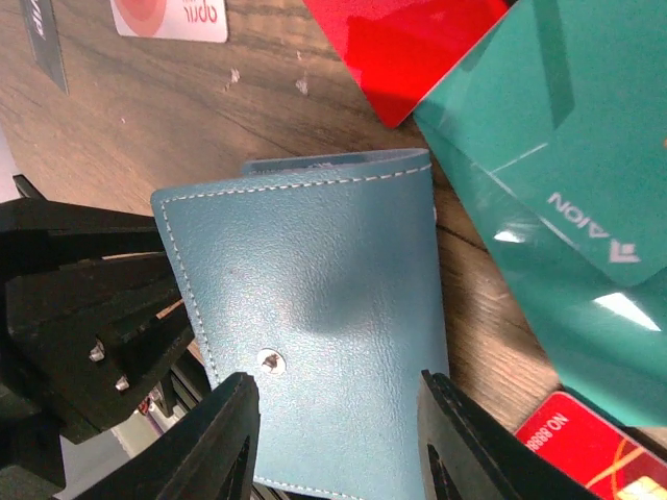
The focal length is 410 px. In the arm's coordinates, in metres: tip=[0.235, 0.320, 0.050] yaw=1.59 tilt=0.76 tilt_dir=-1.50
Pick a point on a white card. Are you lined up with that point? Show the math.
White card: at (179, 20)
Where the gripper would land if it went straight down: (370, 370)
Gap right in the picture ≈ -0.109 m
Gap up in the picture ≈ 0.082 m
Picture right, in the arm's axes = (cos(yaw), sin(yaw)) = (cos(1.59), sin(1.59)) = (-0.019, 1.000)
Picture up, in the arm's axes = (-sin(yaw), cos(yaw)) = (-1.000, -0.019)
Move = gap right × picture right + gap up × picture up = -0.109 × (-0.019, 1.000) + 0.082 × (-1.000, -0.019) = (-0.080, -0.111) m
Target = tip + move = (0.235, 0.320) + (-0.080, -0.111) = (0.155, 0.209) m
Length of the move = √((-0.080)² + (-0.111)²) = 0.137 m
Lined up (within 0.02 m)? 0.137 ≥ 0.02, so no
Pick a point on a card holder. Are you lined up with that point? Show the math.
Card holder: at (304, 257)
Where the gripper would land if it went straight down: (370, 370)
Gap right in the picture ≈ -0.017 m
Gap up in the picture ≈ 0.028 m
Picture right, in the arm's axes = (cos(yaw), sin(yaw)) = (cos(1.59), sin(1.59)) = (-0.019, 1.000)
Picture up, in the arm's axes = (-sin(yaw), cos(yaw)) = (-1.000, -0.019)
Move = gap right × picture right + gap up × picture up = -0.017 × (-0.019, 1.000) + 0.028 × (-1.000, -0.019) = (-0.028, -0.018) m
Target = tip + move = (0.235, 0.320) + (-0.028, -0.018) = (0.207, 0.302) m
Length of the move = √((-0.028)² + (-0.018)²) = 0.033 m
Lined up (within 0.02 m)? 0.033 ≥ 0.02, so no
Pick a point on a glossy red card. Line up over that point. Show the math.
Glossy red card: at (600, 457)
Where the gripper would land if it went straight down: (370, 370)
Gap right in the picture ≈ 0.050 m
Gap up in the picture ≈ -0.011 m
Picture right, in the arm's axes = (cos(yaw), sin(yaw)) = (cos(1.59), sin(1.59)) = (-0.019, 1.000)
Picture up, in the arm's axes = (-sin(yaw), cos(yaw)) = (-1.000, -0.019)
Move = gap right × picture right + gap up × picture up = 0.050 × (-0.019, 1.000) + (-0.011) × (-1.000, -0.019) = (0.010, 0.050) m
Target = tip + move = (0.235, 0.320) + (0.010, 0.050) = (0.245, 0.370) m
Length of the move = √(0.010² + 0.050²) = 0.051 m
Lined up to begin with (within 0.02 m)? 0.051 ≥ 0.02, so no
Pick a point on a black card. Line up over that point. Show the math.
Black card: at (45, 20)
Where the gripper would land if it went straight down: (370, 370)
Gap right in the picture ≈ -0.265 m
Gap up in the picture ≈ 0.087 m
Picture right, in the arm's axes = (cos(yaw), sin(yaw)) = (cos(1.59), sin(1.59)) = (-0.019, 1.000)
Picture up, in the arm's axes = (-sin(yaw), cos(yaw)) = (-1.000, -0.019)
Move = gap right × picture right + gap up × picture up = -0.265 × (-0.019, 1.000) + 0.087 × (-1.000, -0.019) = (-0.082, -0.267) m
Target = tip + move = (0.235, 0.320) + (-0.082, -0.267) = (0.153, 0.053) m
Length of the move = √((-0.082)² + (-0.267)²) = 0.279 m
Lined up to begin with (within 0.02 m)? 0.279 ≥ 0.02, so no
